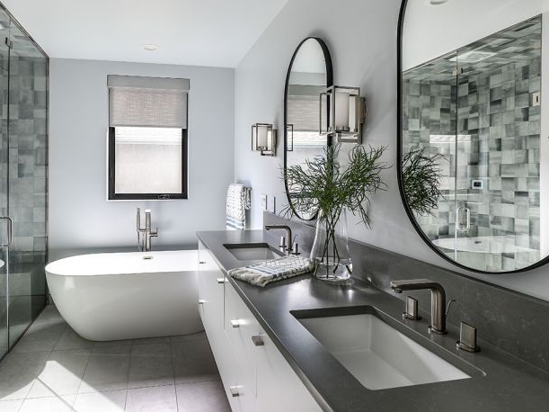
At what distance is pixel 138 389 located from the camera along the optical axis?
2812 mm

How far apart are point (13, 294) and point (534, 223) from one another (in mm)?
3555

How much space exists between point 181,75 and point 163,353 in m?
2.79

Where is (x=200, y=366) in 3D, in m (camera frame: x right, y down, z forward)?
(-0.49, 1.06, 3.15)

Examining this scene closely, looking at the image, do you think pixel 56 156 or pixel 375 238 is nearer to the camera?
pixel 375 238

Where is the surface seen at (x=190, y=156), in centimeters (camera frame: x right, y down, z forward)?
(-87, -51, 490)

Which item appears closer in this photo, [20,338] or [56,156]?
[20,338]

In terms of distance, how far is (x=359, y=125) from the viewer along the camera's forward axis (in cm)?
202

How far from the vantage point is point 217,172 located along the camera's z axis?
16.4ft

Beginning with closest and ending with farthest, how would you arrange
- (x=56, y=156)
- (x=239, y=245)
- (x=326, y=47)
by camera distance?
1. (x=326, y=47)
2. (x=239, y=245)
3. (x=56, y=156)

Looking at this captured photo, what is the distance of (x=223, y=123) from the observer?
499cm

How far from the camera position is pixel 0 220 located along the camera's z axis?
3178mm

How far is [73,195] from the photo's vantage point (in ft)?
15.1

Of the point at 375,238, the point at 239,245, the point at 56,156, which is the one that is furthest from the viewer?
the point at 56,156

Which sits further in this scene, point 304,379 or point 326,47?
point 326,47

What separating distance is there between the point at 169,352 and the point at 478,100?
9.28 feet

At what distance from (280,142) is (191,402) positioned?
1714 mm

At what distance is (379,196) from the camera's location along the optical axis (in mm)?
1901

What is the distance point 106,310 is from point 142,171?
1718 millimetres

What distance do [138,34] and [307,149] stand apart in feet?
6.65

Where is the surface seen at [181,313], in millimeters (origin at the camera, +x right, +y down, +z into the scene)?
(-722, 829, 3675)

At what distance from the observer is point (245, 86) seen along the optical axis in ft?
14.5

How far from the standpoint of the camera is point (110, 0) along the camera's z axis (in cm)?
307
